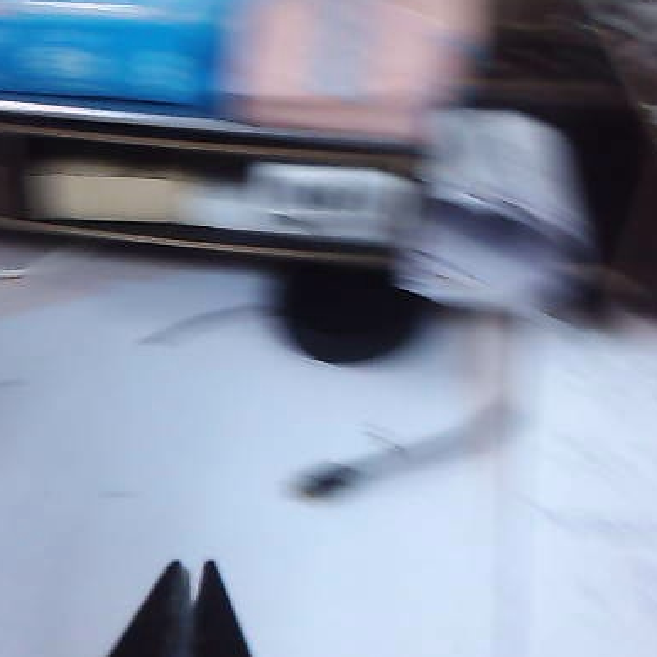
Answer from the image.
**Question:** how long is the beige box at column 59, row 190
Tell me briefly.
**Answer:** Around 100 millimetres long.

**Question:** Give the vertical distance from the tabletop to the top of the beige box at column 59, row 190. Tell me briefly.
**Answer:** Its top is 76 millimetres up.

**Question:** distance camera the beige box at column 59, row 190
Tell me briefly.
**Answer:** The depth is 467 millimetres.

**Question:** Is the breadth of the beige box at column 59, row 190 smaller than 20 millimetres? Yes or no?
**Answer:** no

